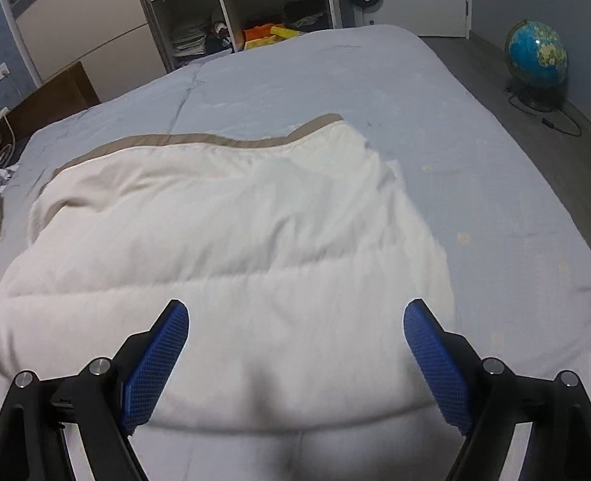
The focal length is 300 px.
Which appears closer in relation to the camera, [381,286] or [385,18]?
[381,286]

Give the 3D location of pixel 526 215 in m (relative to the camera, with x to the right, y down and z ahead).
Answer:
(0.265, -0.025, 0.271)

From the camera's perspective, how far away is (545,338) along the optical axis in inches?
7.49

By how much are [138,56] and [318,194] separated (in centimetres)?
152.4

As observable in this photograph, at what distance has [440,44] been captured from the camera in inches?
57.74

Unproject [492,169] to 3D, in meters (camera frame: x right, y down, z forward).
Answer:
(0.255, -0.089, 0.320)

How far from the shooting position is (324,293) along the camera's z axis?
0.180 meters

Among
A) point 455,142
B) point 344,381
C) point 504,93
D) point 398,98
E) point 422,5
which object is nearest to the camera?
point 344,381

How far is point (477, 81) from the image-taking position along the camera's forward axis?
1.126m

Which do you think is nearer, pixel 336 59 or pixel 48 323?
pixel 48 323

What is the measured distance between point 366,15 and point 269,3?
62.0 centimetres

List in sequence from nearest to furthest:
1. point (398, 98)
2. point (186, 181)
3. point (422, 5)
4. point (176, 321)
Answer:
point (176, 321) → point (186, 181) → point (398, 98) → point (422, 5)

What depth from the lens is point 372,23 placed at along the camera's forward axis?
152.2 centimetres

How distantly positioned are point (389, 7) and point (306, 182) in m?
1.957

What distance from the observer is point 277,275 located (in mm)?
189

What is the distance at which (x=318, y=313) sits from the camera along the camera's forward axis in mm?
177

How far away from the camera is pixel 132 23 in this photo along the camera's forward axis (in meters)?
1.011

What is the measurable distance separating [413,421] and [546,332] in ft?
0.508

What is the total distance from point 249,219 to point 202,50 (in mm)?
1718

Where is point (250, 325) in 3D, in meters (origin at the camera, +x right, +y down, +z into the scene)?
(-0.028, 0.052, 0.179)

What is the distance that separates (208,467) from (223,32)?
1.796 metres

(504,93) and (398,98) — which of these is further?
(504,93)

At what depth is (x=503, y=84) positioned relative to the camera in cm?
108.8
